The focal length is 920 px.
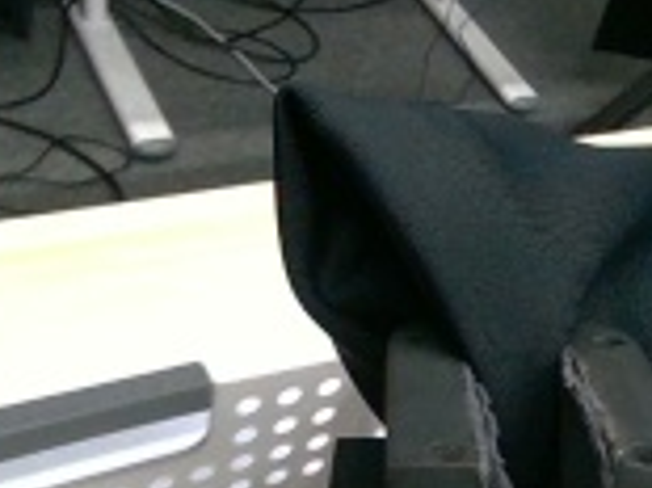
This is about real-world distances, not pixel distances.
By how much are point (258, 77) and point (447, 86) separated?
1.214ft

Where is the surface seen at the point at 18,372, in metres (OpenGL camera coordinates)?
(-0.126, -0.054, -0.391)

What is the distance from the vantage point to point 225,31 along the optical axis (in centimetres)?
180.7

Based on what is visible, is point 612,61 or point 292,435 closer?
point 292,435

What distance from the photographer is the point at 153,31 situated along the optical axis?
176.4cm

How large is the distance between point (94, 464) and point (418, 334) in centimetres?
22.3

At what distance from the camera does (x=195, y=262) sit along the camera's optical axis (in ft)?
1.555

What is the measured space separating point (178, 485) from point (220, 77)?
143.6 centimetres

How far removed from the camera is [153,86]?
1650mm

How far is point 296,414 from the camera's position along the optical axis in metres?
0.320

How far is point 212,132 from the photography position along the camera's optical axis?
1586 millimetres

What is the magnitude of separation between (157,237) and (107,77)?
46.53 inches

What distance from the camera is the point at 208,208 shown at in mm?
505

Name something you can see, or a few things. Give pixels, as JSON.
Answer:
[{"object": "black cloth", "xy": [544, 250]}]

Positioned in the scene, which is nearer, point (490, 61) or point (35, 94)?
point (35, 94)

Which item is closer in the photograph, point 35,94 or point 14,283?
point 14,283

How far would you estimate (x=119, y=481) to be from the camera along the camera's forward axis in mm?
305

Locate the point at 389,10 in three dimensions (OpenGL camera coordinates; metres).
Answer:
(0.138, 0.484, -1.963)
